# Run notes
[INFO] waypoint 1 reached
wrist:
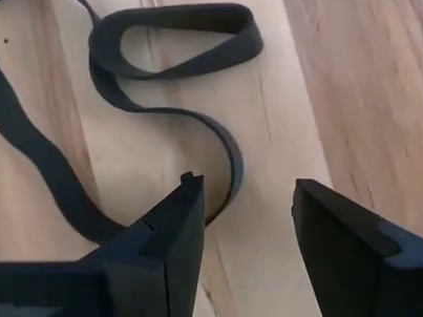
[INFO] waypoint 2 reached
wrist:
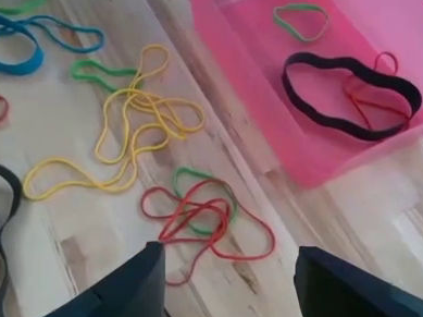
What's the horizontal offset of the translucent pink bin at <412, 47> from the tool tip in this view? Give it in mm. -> 207 mm to the right
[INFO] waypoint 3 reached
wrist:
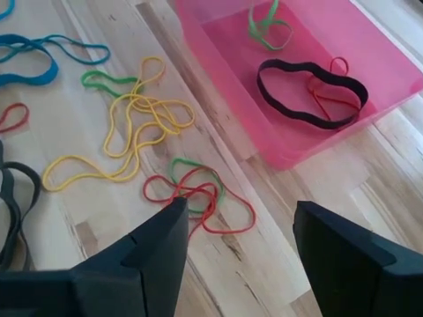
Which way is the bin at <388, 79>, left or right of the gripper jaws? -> right
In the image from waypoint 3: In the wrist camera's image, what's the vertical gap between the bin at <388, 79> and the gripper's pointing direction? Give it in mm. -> 25 mm up
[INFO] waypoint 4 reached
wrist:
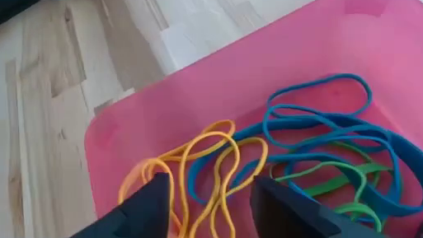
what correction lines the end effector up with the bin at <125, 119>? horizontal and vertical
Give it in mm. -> 51 mm to the left, 5 mm up
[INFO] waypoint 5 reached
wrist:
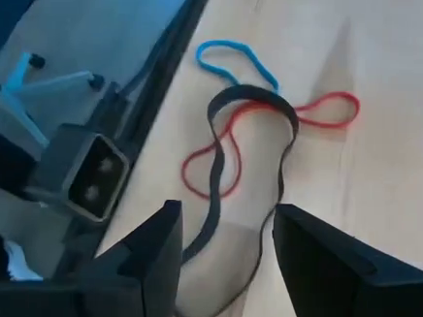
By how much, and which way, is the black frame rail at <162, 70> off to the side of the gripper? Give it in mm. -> 43 mm to the left
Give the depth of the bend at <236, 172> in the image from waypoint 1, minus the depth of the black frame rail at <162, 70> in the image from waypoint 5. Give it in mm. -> -135 mm
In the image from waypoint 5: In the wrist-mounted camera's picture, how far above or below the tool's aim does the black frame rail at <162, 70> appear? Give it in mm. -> 33 mm up
